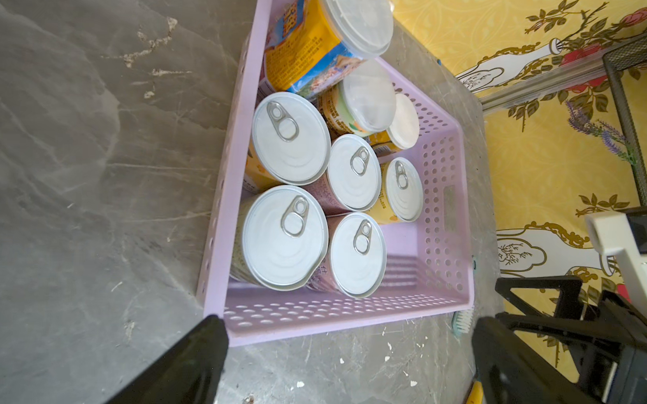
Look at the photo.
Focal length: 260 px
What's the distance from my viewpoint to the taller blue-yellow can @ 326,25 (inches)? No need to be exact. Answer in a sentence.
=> From where the picture was taken, the taller blue-yellow can @ 326,25 is about 6 inches away.
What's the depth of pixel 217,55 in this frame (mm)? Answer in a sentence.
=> The camera sees pixel 217,55 at a depth of 253 millimeters.
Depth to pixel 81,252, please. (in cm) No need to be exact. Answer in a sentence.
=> Measured from the camera, pixel 81,252 is 19 centimeters away.
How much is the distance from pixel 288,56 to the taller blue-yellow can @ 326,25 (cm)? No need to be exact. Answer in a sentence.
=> The distance separating pixel 288,56 and the taller blue-yellow can @ 326,25 is roughly 5 centimeters.
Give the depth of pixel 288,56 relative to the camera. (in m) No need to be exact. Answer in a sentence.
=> The camera is separated from pixel 288,56 by 0.20 meters.
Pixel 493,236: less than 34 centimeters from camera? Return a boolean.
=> false
